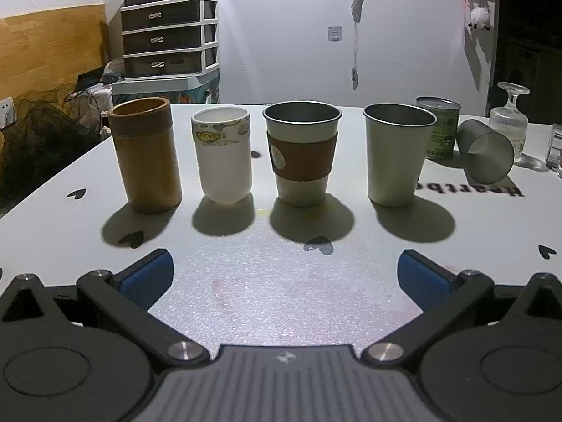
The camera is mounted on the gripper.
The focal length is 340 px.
**Question:** From end to end, how long is the white cup at pixel column 221, row 131, in cm? Roughly is fine. Leave out the unit.
**Answer:** 11

**Question:** Exceeds 3 cm in width: the white cup at pixel column 221, row 131?
**Answer:** yes

**Question:** the depth at the green can, in cm? Roughly is fine. Leave out the unit.
**Answer:** 47

**Question:** Say which is nearer to the lens: the white cup at pixel column 221, row 131 or the plain metal cup at pixel column 487, row 151.
**Answer:** white cup

